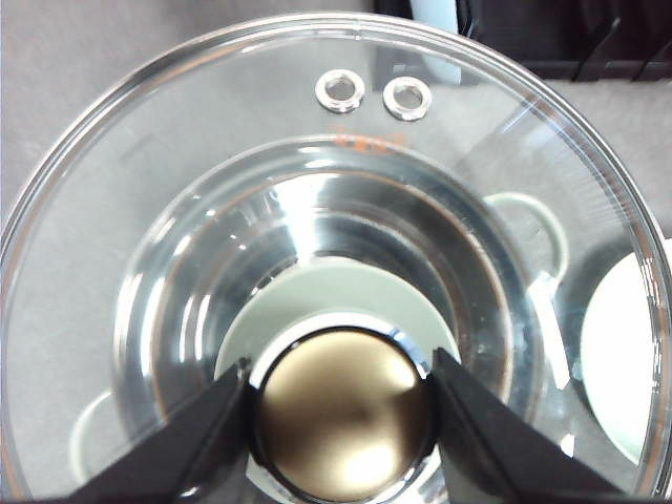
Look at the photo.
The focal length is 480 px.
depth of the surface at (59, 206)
Approximately 165 millimeters.

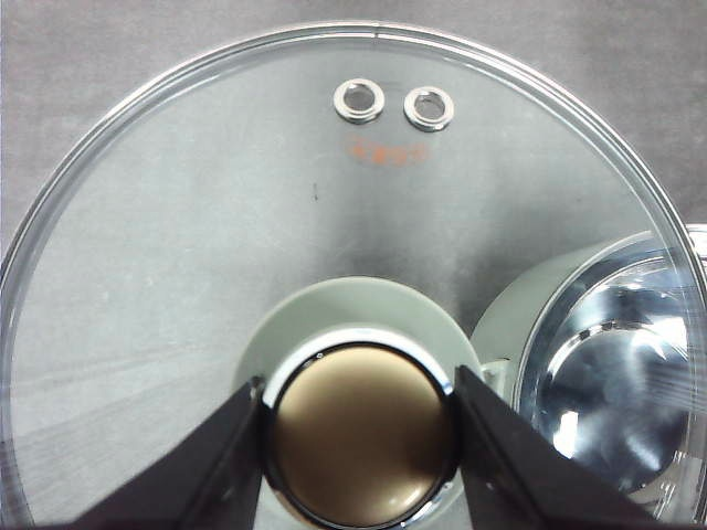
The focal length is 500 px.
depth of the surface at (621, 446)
Approximately 383 millimeters.

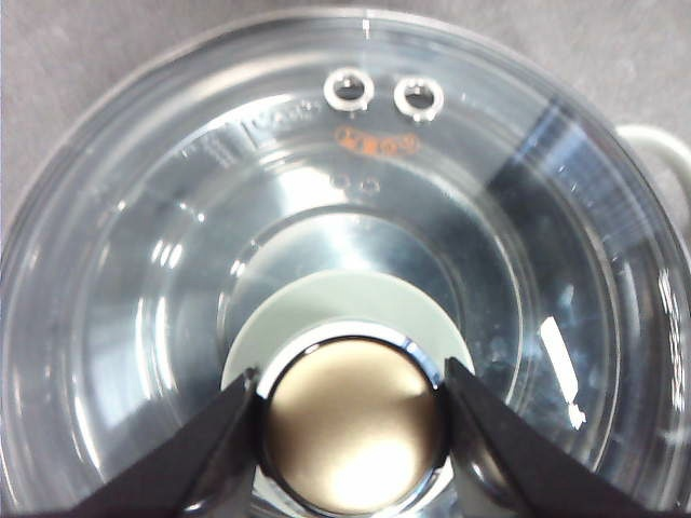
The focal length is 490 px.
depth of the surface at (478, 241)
Approximately 265 millimeters.

